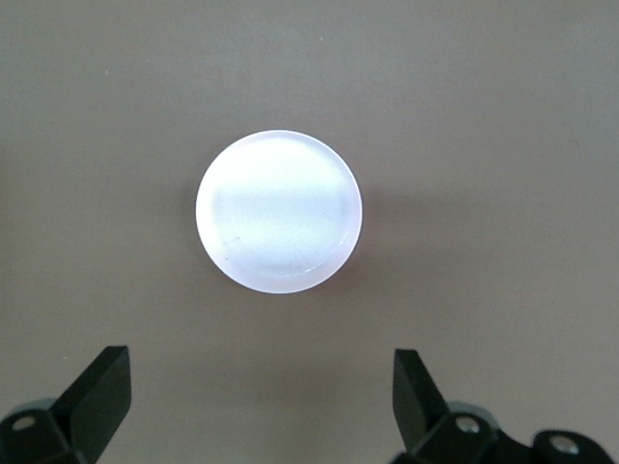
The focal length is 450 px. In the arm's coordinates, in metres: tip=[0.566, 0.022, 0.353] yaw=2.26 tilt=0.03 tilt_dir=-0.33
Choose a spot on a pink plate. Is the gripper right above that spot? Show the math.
Pink plate: at (279, 210)
Spot straight below the gripper: (290, 208)
Error right in the image ≈ -0.012 m
Error up in the image ≈ -0.002 m
Image right, in the arm's axes = (cos(yaw), sin(yaw)) = (cos(2.26), sin(2.26)) = (-0.636, 0.772)
Image up, in the arm's axes = (-sin(yaw), cos(yaw)) = (-0.772, -0.636)
Move = error right · image right + error up · image up = -0.012 · (-0.636, 0.772) + (-0.002) · (-0.772, -0.636) = (0.009, -0.008) m
New position = tip + move = (0.566, 0.022) + (0.009, -0.008) = (0.575, 0.014) m
Distance to move = √(0.009² + (-0.008)²) = 0.012 m
Lined up (within 0.02 m)? 0.012 < 0.02, so yes
